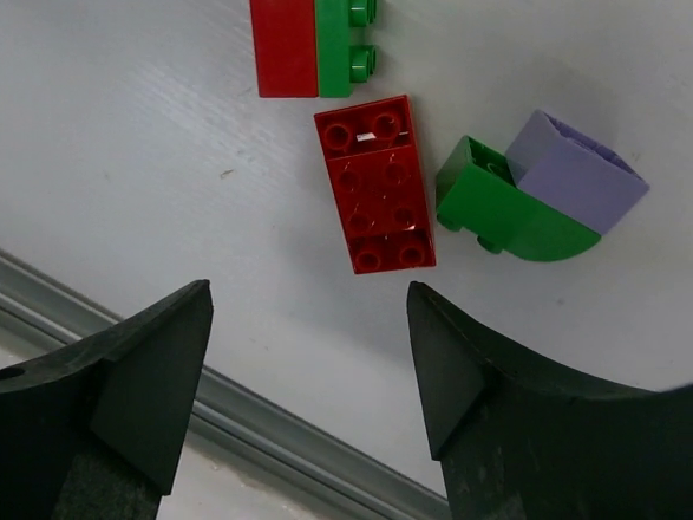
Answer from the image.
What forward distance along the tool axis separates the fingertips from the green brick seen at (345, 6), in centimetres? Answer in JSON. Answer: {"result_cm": 4.7}
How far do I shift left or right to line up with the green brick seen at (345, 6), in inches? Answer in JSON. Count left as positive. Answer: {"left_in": -0.4}
